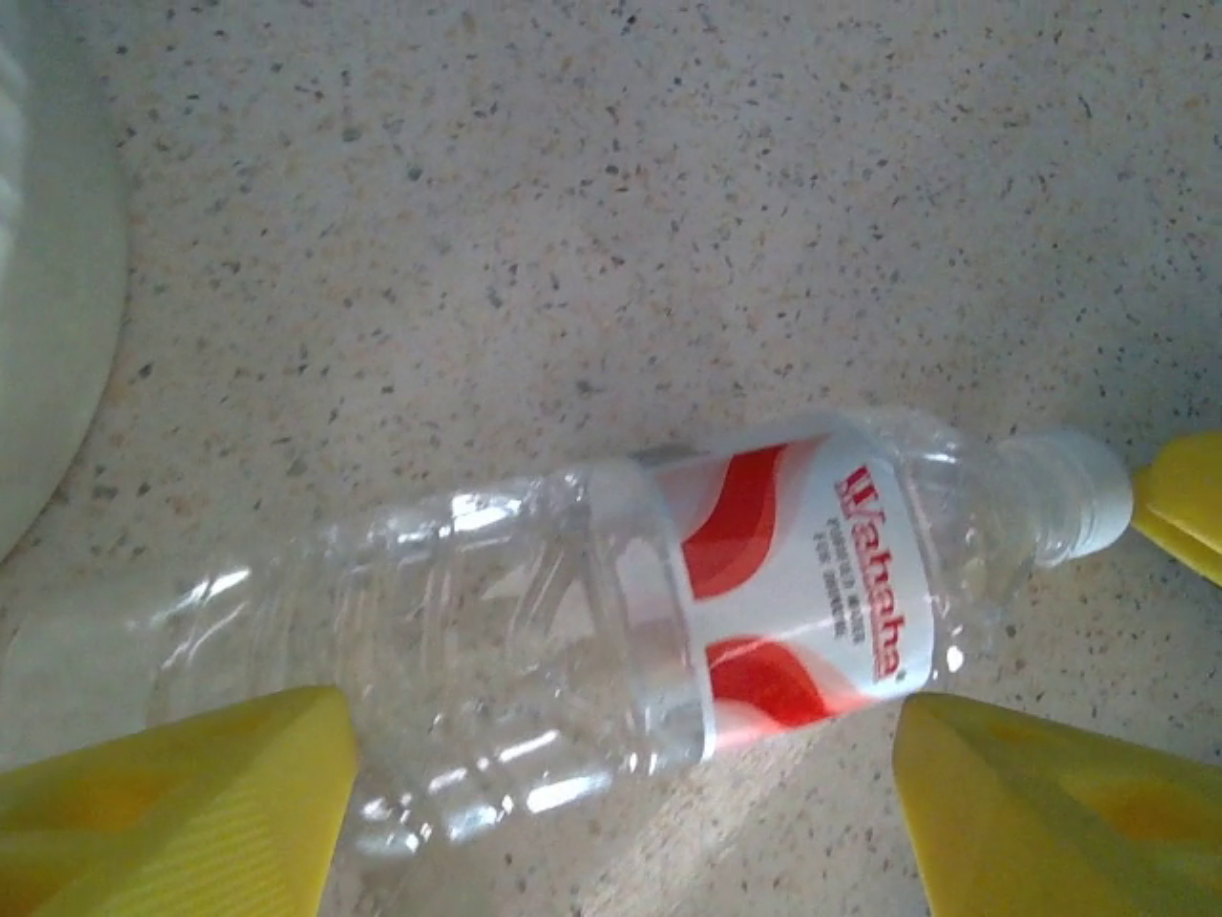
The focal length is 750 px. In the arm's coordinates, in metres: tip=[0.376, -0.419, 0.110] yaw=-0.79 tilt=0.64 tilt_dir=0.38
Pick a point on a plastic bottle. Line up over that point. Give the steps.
Plastic bottle: at (537, 640)
Going straight down, the gripper lands at: (562, 676)
Error right in the image ≈ -0.004 m
Error up in the image ≈ 0.006 m
Image right, in the arm's axes = (cos(yaw), sin(yaw)) = (cos(-0.79), sin(-0.79)) = (0.704, -0.710)
Image up, in the arm's axes = (-sin(yaw), cos(yaw)) = (0.710, 0.704)
Move = error right × image right + error up × image up = -0.004 × (0.704, -0.710) + 0.006 × (0.710, 0.704) = (0.001, 0.007) m
Target = tip + move = (0.376, -0.419) + (0.001, 0.007) = (0.377, -0.412) m
Length of the move = √(0.001² + 0.007²) = 0.007 m
Lined up before the move (within 0.02 m)? 0.007 < 0.02, so yes
